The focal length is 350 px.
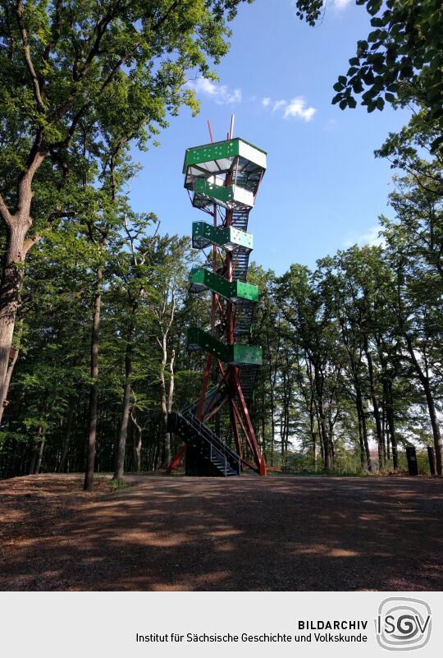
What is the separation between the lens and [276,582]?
13.6 feet

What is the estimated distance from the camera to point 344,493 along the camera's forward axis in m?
8.92

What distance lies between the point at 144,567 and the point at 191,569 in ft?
2.15

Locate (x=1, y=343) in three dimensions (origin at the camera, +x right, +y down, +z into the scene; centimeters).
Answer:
(-511, 34, 820)

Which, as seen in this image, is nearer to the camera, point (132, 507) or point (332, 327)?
point (132, 507)

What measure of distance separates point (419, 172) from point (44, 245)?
16.7 meters

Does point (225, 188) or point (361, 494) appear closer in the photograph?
point (361, 494)

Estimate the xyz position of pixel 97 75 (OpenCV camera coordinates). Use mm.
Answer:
(-3866, -7885, 10984)

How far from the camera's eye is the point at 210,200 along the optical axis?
2122cm

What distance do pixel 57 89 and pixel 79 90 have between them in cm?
63

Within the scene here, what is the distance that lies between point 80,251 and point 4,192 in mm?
7555

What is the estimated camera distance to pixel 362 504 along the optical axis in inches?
297

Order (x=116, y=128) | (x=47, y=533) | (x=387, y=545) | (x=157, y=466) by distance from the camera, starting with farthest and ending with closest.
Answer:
(x=157, y=466), (x=116, y=128), (x=47, y=533), (x=387, y=545)

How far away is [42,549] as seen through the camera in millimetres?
5770

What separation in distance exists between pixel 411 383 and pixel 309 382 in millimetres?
9928

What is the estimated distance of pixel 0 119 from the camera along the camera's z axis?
1376cm

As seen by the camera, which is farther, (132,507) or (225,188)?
(225,188)

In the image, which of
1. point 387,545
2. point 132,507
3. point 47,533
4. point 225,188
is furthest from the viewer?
point 225,188

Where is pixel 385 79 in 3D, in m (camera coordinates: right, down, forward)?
(1.70, -2.59, 3.67)

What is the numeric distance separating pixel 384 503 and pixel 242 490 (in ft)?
12.2

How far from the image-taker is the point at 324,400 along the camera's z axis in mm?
28281

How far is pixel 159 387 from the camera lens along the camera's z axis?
3047 cm

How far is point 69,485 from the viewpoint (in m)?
14.5
